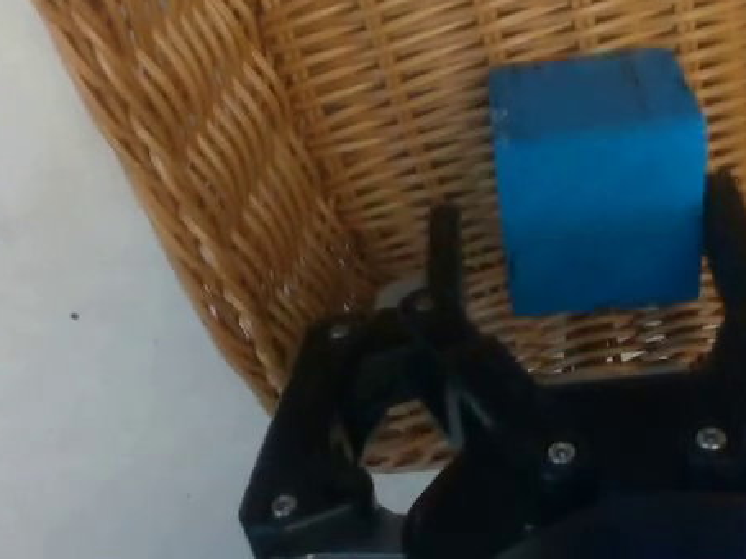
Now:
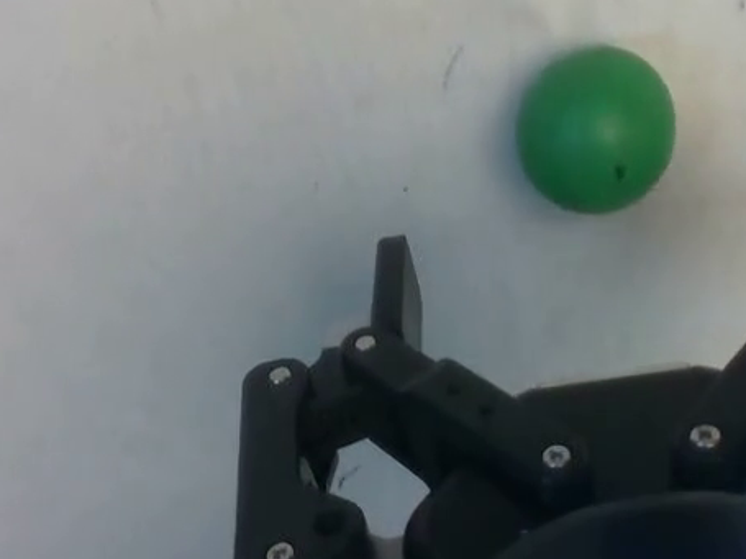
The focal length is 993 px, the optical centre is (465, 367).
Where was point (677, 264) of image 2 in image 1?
out of view
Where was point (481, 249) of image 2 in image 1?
out of view
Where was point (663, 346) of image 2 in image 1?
out of view
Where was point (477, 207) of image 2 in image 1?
out of view
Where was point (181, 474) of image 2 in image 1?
out of view
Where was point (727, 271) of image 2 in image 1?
out of view
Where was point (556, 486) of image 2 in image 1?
moved
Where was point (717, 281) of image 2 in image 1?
out of view
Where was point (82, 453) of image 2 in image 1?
out of view
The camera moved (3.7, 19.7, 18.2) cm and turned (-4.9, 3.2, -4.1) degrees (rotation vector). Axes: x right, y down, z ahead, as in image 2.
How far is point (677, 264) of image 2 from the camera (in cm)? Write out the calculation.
Match in image 1: out of view, so can't triangulate
Estimated depth ≈ 32.8 cm
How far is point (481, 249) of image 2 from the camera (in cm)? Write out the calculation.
Match in image 1: out of view, so can't triangulate
Estimated depth ≈ 32.6 cm
